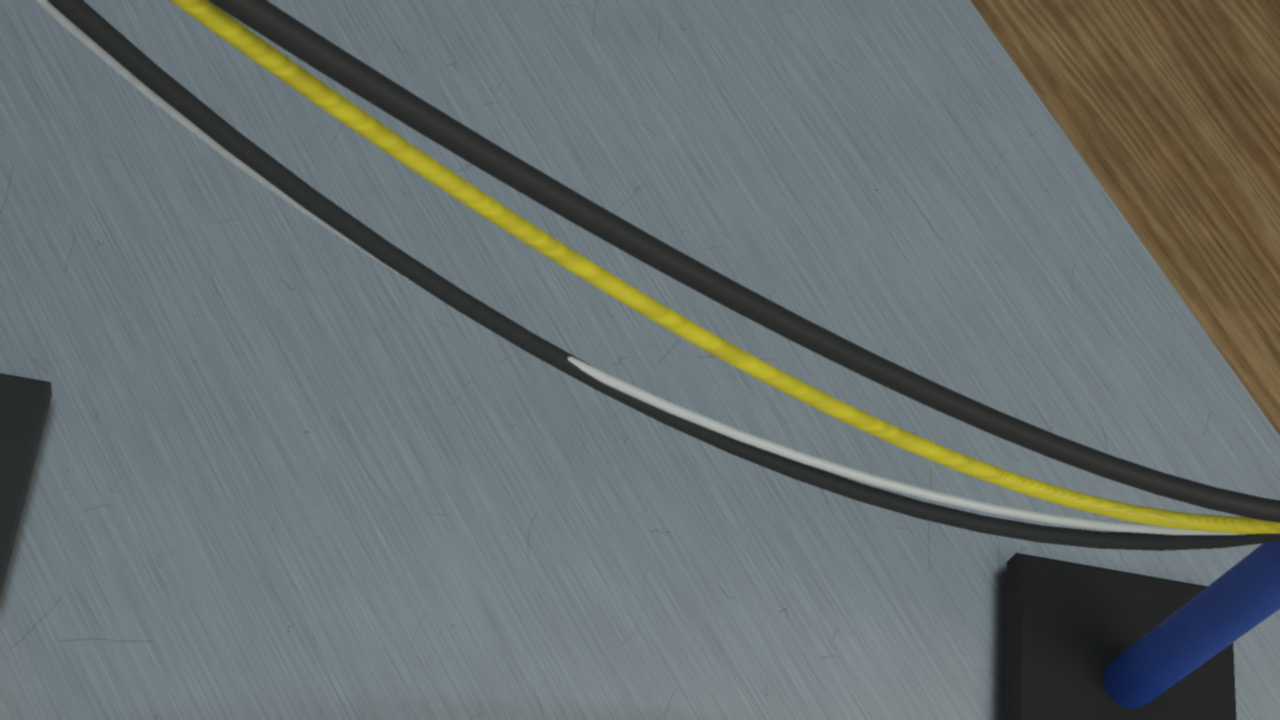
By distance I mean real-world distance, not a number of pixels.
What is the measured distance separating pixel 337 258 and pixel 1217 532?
1.215ft

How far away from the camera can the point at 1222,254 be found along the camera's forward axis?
81.36 inches

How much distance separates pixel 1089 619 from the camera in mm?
838

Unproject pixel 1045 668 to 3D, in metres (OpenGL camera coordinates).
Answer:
(0.161, -0.122, -0.824)

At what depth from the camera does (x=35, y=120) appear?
85.6 centimetres

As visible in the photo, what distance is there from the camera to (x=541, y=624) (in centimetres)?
80.4

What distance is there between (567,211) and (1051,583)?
369 millimetres

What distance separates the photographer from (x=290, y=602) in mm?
787

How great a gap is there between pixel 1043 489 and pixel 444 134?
10.11 inches

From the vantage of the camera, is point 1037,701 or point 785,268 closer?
point 1037,701

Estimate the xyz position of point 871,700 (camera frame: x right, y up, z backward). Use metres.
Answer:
(0.091, -0.134, -0.819)

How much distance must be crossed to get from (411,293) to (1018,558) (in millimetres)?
271

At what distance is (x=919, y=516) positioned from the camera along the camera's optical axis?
701 mm

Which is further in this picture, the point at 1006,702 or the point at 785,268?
the point at 785,268

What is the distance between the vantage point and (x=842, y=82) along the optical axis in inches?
37.48

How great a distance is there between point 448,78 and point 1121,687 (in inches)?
15.04

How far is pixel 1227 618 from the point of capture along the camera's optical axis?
73.8 centimetres

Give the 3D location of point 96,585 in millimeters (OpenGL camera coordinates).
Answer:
(-202, -84, -774)

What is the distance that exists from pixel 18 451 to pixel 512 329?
25.5cm

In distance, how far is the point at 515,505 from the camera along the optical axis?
2.704 feet
